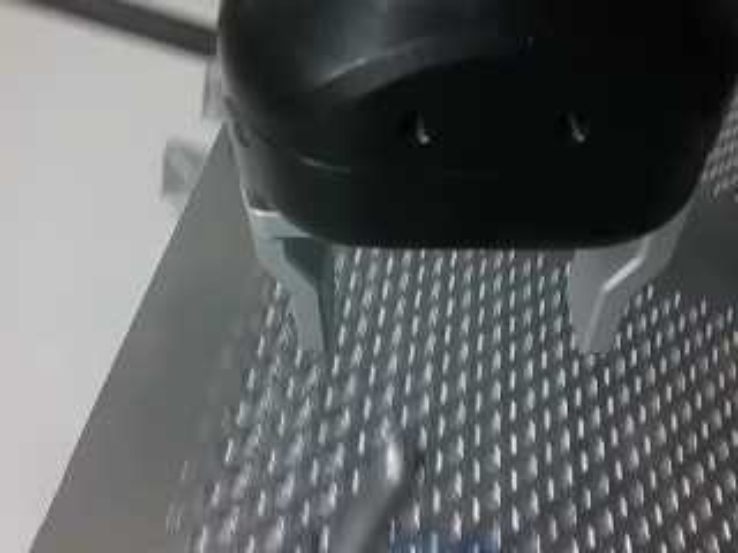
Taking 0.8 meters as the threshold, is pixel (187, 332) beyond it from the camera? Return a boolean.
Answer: false
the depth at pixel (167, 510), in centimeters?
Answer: 30.2
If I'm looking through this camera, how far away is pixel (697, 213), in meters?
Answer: 0.541
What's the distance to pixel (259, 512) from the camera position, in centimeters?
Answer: 30.9
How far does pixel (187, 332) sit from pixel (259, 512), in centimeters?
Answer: 10.2
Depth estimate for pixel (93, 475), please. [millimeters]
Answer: 304
